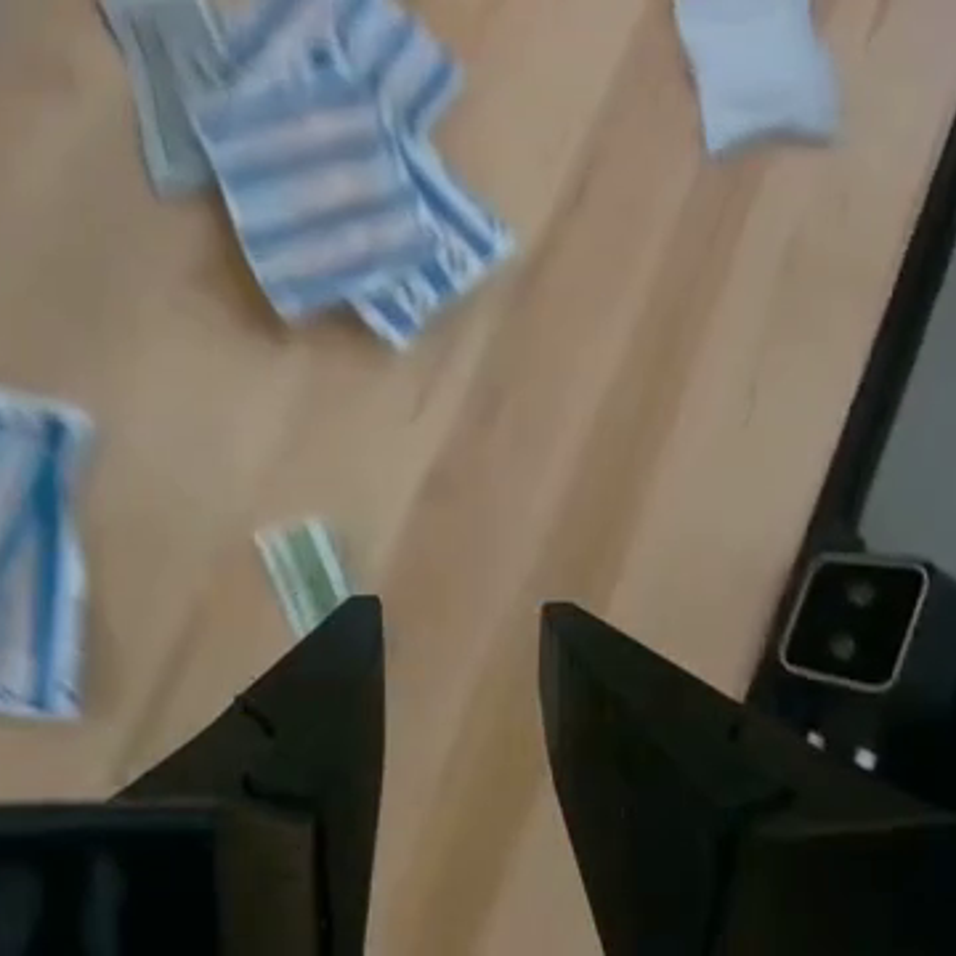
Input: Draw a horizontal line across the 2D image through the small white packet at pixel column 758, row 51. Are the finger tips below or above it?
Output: below
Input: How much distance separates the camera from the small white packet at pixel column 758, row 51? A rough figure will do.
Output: 31 centimeters
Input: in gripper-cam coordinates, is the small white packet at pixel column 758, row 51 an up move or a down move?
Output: up
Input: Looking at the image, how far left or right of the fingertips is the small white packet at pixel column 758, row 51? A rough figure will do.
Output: right 12 centimeters
